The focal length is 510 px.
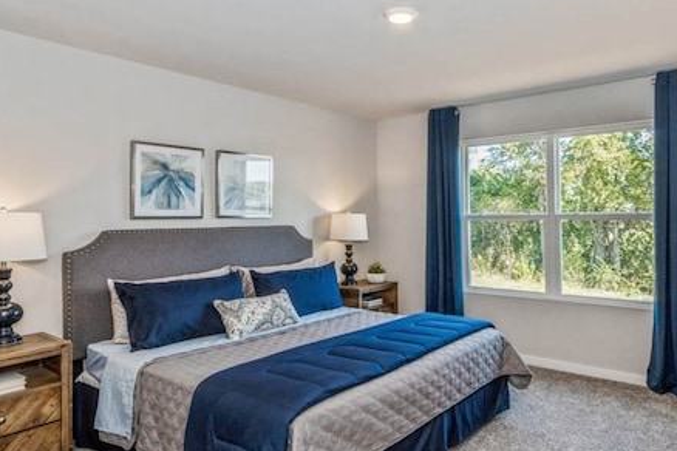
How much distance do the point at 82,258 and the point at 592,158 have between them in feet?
12.5

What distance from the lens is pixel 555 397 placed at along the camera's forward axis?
3.53 meters

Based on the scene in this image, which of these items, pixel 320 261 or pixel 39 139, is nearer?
pixel 39 139

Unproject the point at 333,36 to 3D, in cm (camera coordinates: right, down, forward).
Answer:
(-2, -109, 296)

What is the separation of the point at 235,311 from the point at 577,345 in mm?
2841

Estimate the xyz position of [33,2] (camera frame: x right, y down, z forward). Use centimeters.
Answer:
(-146, -107, 261)

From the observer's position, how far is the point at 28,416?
261 centimetres

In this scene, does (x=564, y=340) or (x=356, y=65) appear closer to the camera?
(x=356, y=65)

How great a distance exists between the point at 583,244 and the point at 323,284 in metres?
2.20

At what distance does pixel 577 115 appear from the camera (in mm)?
4034

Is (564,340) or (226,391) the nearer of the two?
(226,391)

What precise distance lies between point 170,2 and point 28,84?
1.13m

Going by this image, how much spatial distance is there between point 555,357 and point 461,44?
2783mm

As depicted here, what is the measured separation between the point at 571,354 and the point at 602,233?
1058mm

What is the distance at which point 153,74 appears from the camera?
364cm

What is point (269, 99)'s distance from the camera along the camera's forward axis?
438 cm

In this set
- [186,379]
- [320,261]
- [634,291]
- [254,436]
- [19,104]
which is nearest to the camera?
[254,436]

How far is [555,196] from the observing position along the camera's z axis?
423 centimetres

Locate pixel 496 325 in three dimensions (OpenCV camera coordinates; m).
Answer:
(1.49, 0.94, 4.60)

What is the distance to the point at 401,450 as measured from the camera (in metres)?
2.42

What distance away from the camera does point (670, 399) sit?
11.2ft

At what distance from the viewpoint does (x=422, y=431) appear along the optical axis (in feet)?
8.37

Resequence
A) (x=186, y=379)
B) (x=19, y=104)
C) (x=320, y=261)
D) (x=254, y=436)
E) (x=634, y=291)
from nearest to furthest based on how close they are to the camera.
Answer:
(x=254, y=436) → (x=186, y=379) → (x=19, y=104) → (x=634, y=291) → (x=320, y=261)
